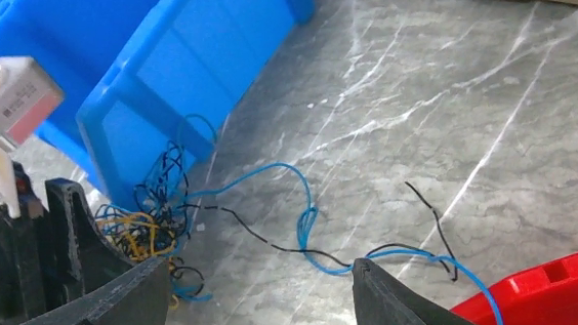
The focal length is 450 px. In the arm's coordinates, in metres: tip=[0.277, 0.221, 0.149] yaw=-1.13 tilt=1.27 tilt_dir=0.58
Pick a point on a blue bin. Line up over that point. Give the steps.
Blue bin: pixel (154, 39)
Where the gripper would land: (362, 318)
Offset right in the image ≈ -0.081 m
Offset up in the image ≈ 0.149 m
Image right, in the arm's axes = (cos(yaw), sin(yaw)) = (cos(-1.13), sin(-1.13)) = (0.427, -0.904)
Image up, in the arm's axes = (-sin(yaw), cos(yaw)) = (0.904, 0.427)
Move = offset right * image right + offset up * image up = -0.081 * (0.427, -0.904) + 0.149 * (0.904, 0.427) = (0.100, 0.137) m
Target = tip + move = (0.277, 0.221) + (0.100, 0.137) = (0.377, 0.358) m
Distance to move = sqrt(0.100^2 + 0.137^2) = 0.170 m
Lined up already (within 0.02 m)? 0.170 >= 0.02, so no
